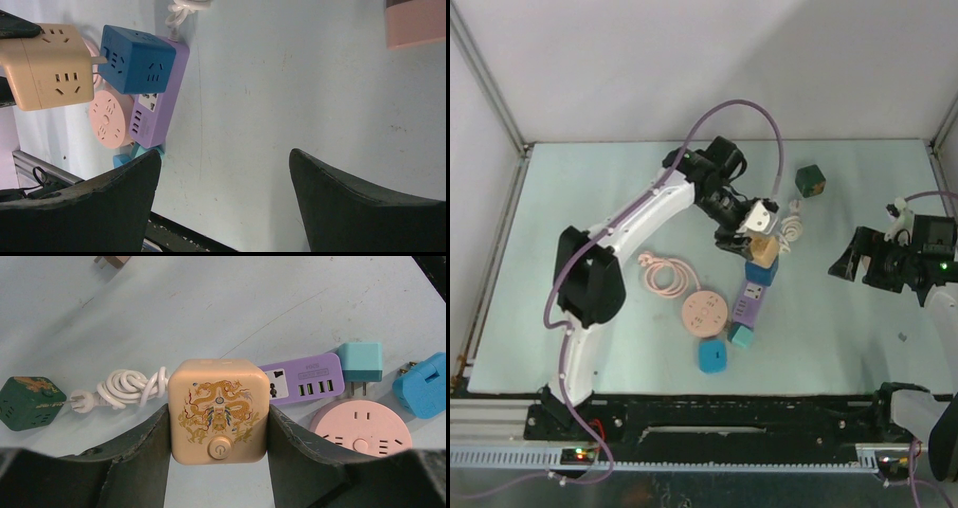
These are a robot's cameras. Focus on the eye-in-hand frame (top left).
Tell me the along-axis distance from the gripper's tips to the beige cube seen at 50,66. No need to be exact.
approximately 7 centimeters
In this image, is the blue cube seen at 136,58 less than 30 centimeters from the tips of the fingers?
yes
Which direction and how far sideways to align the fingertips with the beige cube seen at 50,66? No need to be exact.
14 centimeters to the left
